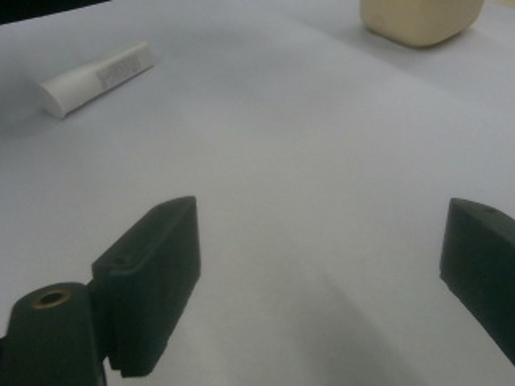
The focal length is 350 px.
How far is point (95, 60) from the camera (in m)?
0.261
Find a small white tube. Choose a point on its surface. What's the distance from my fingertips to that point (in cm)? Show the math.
Where the fingertips would meet: at (316, 213), depth ≈ 11.2 cm
Small white tube: at (70, 89), depth ≈ 24.3 cm
Ahead = object depth − fingertip depth = 24.3 − 11.2 = 13.1 cm
Right of the fingertips ≈ -16.2 cm
Down from the fingertips ≈ -7.9 cm
Distance = √(ahead² + right² + down²) = √(13.1² + (-16.2)² + (-7.9)²) = 22.3 cm
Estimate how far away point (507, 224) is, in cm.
8.1
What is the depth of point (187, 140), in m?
0.223
